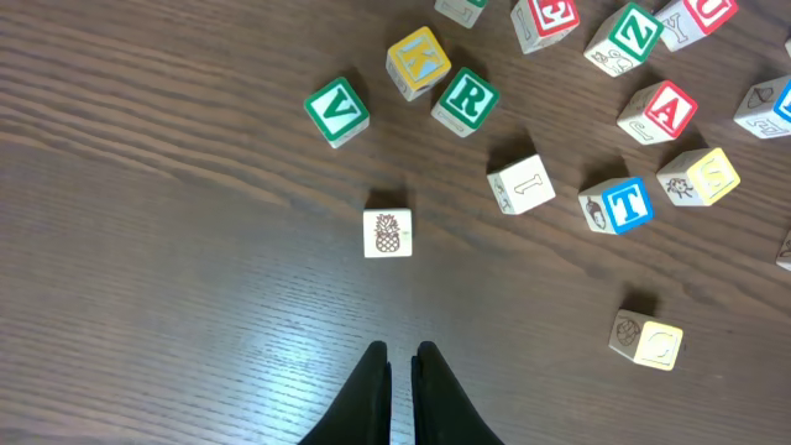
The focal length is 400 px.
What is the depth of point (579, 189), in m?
0.293
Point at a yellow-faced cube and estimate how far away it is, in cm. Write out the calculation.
Pixel: (418, 63)
Opposite edges: (402, 41), (431, 85)
Apparent size = √((431 - 402)² + (85 - 41)²) = 53 px
Actual size ≈ 3.2 cm
Depth = focal length × actual size / apparent size = 400 × 3.2 / 53 = 24.2 cm
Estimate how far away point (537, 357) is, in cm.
29.7
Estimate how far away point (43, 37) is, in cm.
25.7
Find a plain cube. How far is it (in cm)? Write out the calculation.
Pixel: (520, 183)
Opposite edges: (496, 197), (546, 175)
Apparent size = √((546 - 496)² + (197 - 175)²) = 55 px
Actual size ≈ 3.4 cm
Depth = focal length × actual size / apparent size = 400 × 3.4 / 55 = 24.7 cm
